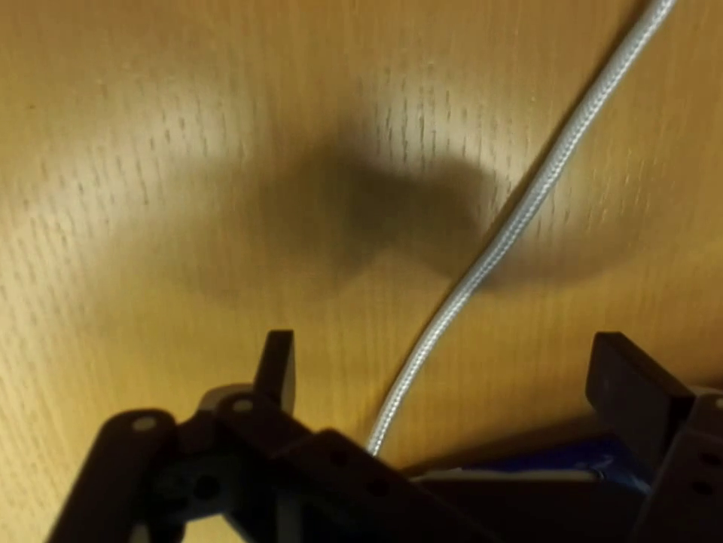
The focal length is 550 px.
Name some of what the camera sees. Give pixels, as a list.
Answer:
- rope (503,240)

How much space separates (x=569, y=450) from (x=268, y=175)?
0.171 metres

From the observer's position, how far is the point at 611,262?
208 millimetres

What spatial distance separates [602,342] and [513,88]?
0.272ft

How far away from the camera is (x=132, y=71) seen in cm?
16.2

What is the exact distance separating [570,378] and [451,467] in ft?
0.206

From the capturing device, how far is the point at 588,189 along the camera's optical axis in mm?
195

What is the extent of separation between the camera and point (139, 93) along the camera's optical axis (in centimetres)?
16.4

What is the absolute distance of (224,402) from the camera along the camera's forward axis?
114mm

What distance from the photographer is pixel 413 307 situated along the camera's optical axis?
0.674 ft

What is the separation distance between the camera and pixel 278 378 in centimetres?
12.7

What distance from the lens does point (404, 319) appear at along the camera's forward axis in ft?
0.679

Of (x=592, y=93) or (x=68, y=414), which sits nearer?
(x=592, y=93)

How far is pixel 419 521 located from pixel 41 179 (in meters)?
0.157

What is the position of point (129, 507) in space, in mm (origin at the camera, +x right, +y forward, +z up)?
(-36, 85, -37)

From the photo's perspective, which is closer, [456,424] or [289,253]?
[289,253]

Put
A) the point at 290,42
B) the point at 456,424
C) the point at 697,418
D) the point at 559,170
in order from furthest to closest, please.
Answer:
the point at 456,424
the point at 559,170
the point at 290,42
the point at 697,418

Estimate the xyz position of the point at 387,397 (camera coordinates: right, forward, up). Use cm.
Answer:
(1.0, 21.9, -5.0)
